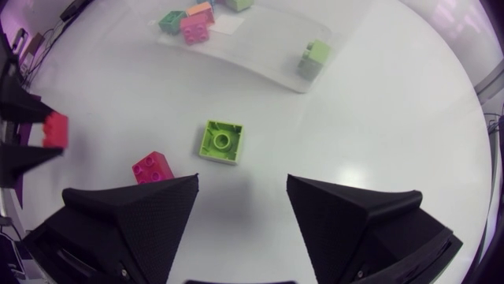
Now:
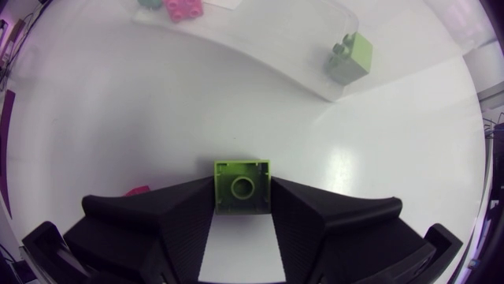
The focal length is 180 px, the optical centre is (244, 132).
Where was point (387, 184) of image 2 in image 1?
[361, 158]
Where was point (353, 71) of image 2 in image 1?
[313, 67]
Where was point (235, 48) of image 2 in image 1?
[230, 61]
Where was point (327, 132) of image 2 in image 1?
[298, 114]
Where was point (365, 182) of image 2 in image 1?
[337, 154]
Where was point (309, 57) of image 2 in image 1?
[284, 63]
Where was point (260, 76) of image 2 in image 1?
[247, 78]
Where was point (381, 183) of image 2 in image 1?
[355, 156]
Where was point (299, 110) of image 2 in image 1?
[275, 99]
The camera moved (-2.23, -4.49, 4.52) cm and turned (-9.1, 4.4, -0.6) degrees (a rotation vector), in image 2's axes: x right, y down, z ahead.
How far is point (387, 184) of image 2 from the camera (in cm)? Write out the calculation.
Match in image 1: (361, 158)
Lens distortion: too large to triangulate
Depth ≈ 12.0 cm
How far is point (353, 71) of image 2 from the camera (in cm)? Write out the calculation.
Match in image 1: (313, 67)
Lens distortion: too large to triangulate
Depth ≈ 10.8 cm
